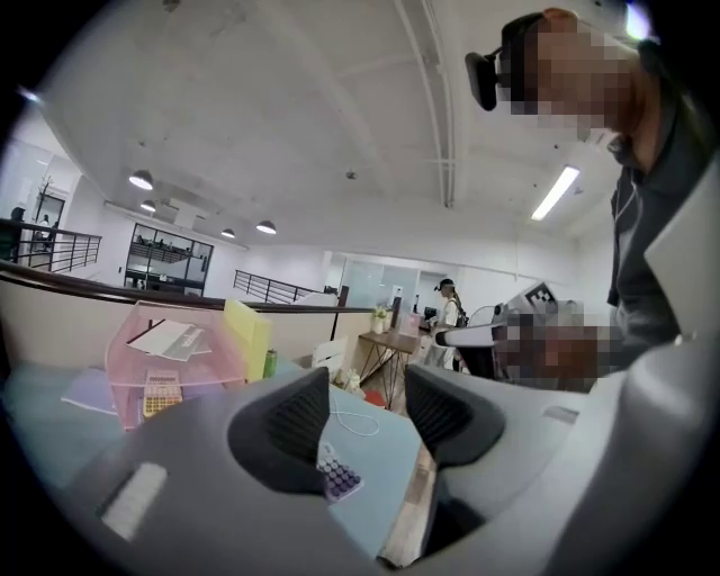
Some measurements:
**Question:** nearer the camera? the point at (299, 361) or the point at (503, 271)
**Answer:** The point at (299, 361).

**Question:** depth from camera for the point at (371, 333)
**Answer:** Approximately 204 centimeters.

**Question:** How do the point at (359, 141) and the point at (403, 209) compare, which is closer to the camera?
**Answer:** The point at (359, 141).

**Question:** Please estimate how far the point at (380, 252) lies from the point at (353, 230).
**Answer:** Approximately 96 centimeters.

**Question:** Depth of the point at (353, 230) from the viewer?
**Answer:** Approximately 414 centimeters.

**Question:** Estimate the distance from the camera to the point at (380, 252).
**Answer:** Approximately 383 centimeters.

